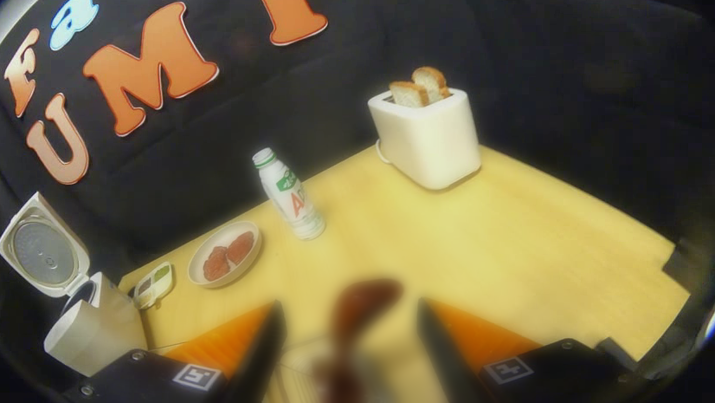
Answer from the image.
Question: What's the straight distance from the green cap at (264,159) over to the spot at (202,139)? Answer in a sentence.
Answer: I get 36.3 cm.

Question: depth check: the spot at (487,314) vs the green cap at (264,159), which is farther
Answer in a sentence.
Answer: The green cap at (264,159) is further.

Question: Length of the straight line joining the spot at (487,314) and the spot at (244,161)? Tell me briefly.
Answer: Approximately 69.9 cm.

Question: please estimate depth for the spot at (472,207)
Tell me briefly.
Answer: About 40.2 cm from the camera.

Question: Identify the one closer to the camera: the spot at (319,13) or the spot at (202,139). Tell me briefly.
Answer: The spot at (319,13), by the look of it.

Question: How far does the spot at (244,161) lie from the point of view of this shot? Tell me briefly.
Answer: Somewhere near 71.5 cm.

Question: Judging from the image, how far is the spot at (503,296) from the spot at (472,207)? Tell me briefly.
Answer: Approximately 17.9 cm.

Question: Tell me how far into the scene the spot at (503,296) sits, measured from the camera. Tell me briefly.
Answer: Looks like 26.1 cm.

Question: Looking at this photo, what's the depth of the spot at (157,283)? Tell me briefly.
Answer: Approximately 55.7 cm.

